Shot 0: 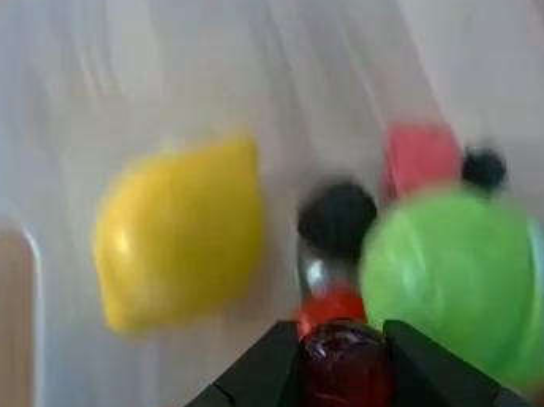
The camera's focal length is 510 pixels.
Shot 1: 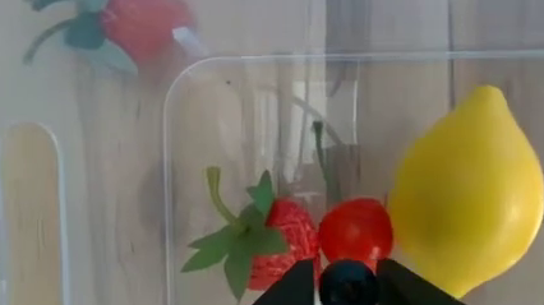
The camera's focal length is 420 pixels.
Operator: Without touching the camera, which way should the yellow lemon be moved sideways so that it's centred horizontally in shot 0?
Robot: Right
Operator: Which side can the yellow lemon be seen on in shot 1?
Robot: Right
